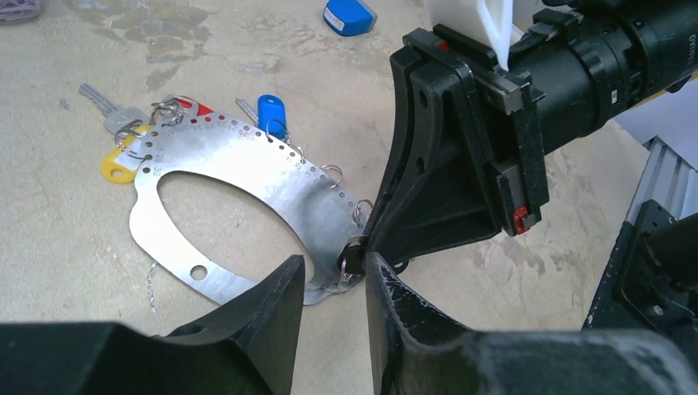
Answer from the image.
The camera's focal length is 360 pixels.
Would a person facing the camera see the yellow tag at (x=119, y=164) to the left of the blue tag at (x=270, y=104)? no
Turned a quarter turn counterclockwise, would the yellow tag at (x=119, y=164) sit above the blue tag at (x=270, y=104) in the picture? no
Calling sorted(objects, key=lambda o: o.y) on pixel coordinates with y pointing down, which is first, the yellow tag at (x=119, y=164) or the blue tag at (x=270, y=104)? the blue tag
